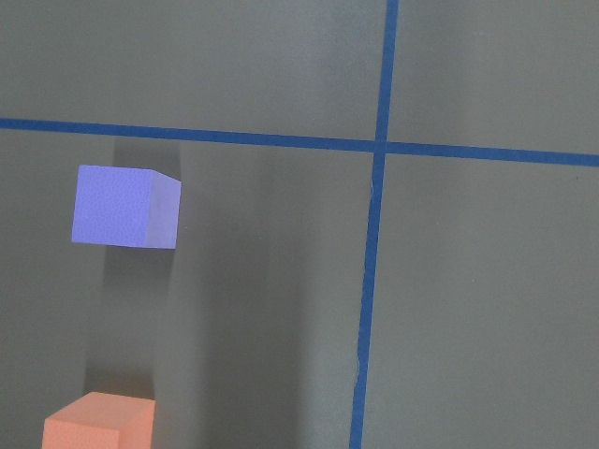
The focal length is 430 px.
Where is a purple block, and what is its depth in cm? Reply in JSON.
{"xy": [125, 206], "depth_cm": 33.1}
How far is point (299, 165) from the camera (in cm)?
38.2
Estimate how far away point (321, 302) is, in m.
0.374
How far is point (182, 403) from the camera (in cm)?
38.1
